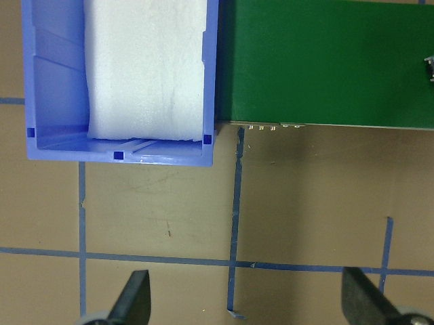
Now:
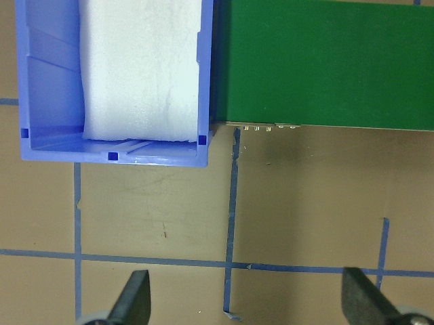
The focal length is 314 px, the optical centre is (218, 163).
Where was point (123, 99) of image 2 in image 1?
[128, 98]
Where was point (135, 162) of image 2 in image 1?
[141, 161]
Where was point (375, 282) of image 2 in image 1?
[377, 282]
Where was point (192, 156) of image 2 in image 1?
[197, 156]
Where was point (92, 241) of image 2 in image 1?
[97, 239]
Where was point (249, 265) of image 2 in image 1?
[253, 263]
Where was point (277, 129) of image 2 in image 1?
[282, 128]
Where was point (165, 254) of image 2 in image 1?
[169, 252]
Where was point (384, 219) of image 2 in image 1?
[388, 218]
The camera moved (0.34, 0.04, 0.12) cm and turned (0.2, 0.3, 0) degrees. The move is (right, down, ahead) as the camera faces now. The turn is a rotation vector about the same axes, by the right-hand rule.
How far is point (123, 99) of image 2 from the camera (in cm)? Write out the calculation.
Match in image 1: (128, 98)
Lens distortion: small
With the camera's turn undone = (128, 98) rotated by (-0.2, -0.3, 0) degrees = (126, 99)
Disparity in x = 126 - 123 = 3 px, too small to triangulate
Depth by eye: about 42.9 cm
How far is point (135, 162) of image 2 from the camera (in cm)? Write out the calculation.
Match in image 1: (141, 161)
Lens distortion: small
With the camera's turn undone = (141, 161) rotated by (-0.2, -0.3, 0) degrees = (139, 162)
Disparity in x = 139 - 135 = 4 px, too small to triangulate
Depth by eye: about 33.3 cm
